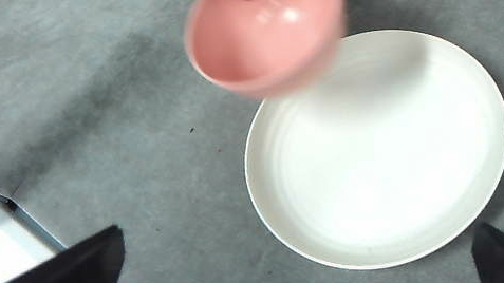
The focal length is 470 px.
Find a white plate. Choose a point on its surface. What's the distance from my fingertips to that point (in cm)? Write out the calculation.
Where the fingertips would meet: at (301, 239), depth ≈ 12.3 cm
White plate: at (372, 164), depth ≈ 37.0 cm
Ahead = object depth - fingertip depth = 37.0 - 12.3 = 24.7 cm
Right of the fingertips ≈ 5.7 cm
Down from the fingertips ≈ 0.1 cm
Total distance = sqrt(ahead^2 + right^2 + down^2) = sqrt(24.7^2 + 5.7^2 + 0.1^2) = 25.3 cm
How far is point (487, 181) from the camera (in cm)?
32.1
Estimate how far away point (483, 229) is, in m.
0.115
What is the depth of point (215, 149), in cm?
43.9
